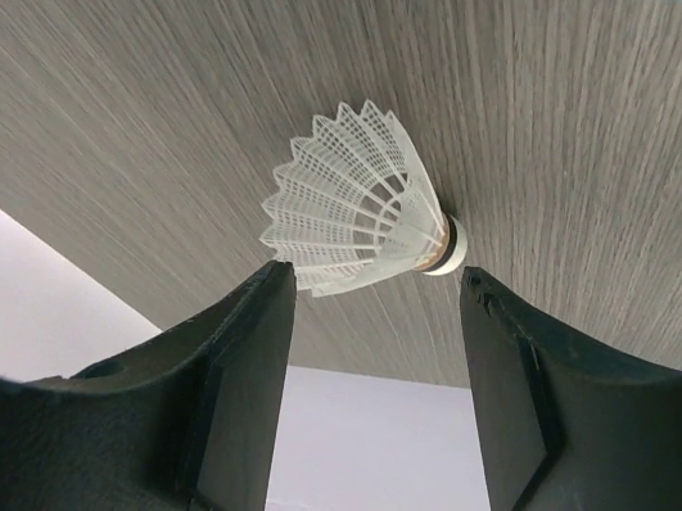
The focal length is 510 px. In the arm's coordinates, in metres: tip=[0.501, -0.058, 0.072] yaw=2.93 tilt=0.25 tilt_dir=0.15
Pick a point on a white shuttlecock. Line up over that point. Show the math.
White shuttlecock: pixel (358, 218)
Where the gripper would land: (407, 156)
Gap right in the picture ≈ -0.014 m
Gap up in the picture ≈ -0.021 m
Picture right, in the arm's axes = (cos(yaw), sin(yaw)) = (cos(2.93), sin(2.93)) = (-0.978, 0.210)
Picture up, in the arm's axes = (-sin(yaw), cos(yaw)) = (-0.210, -0.978)
Move = gap right · picture right + gap up · picture up = -0.014 · (-0.978, 0.210) + (-0.021) · (-0.210, -0.978) = (0.018, 0.018) m
New position = tip + move = (0.501, -0.058) + (0.018, 0.018) = (0.519, -0.040) m
Distance to move = √(0.018² + 0.018²) = 0.025 m
Lined up to begin with (within 0.02 m)? 0.025 ≥ 0.02, so no
